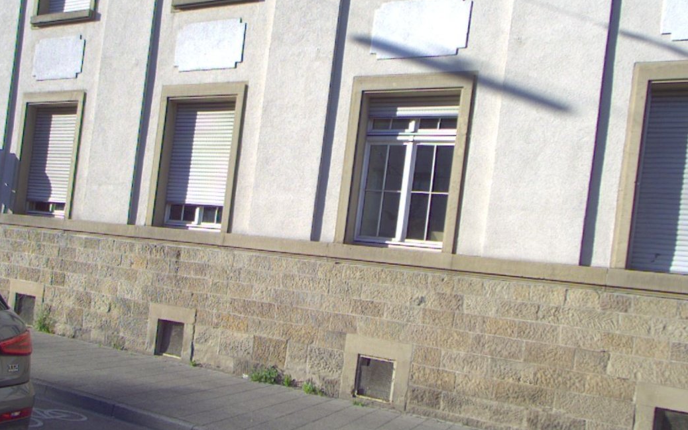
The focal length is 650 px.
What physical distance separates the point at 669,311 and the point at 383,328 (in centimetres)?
301

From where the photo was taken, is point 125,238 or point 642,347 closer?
point 642,347

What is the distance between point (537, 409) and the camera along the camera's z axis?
7243 millimetres

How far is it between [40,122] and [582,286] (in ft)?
30.6

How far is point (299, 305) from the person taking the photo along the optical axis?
858cm

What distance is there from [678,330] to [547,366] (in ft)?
4.19

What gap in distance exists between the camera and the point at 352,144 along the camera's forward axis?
870cm

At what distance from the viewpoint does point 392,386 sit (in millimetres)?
7948

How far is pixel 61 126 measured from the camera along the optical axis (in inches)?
441

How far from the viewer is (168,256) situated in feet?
31.2

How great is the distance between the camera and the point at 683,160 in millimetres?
7418

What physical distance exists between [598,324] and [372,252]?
2.63 meters

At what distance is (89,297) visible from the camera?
1006cm

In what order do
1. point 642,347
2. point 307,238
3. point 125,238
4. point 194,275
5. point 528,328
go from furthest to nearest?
point 125,238, point 194,275, point 307,238, point 528,328, point 642,347

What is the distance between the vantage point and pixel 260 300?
8812mm

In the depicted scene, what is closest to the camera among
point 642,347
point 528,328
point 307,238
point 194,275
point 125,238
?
point 642,347

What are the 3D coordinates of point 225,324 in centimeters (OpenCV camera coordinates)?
(-167, 147, 897)

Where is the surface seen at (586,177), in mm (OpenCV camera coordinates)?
(2575, -367, 7494)

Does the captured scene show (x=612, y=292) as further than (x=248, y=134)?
No

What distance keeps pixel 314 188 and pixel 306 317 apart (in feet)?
5.40

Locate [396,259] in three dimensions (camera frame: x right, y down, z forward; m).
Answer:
(0.61, 0.52, 8.07)

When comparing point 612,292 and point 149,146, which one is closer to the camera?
point 612,292

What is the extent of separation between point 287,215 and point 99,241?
11.1ft
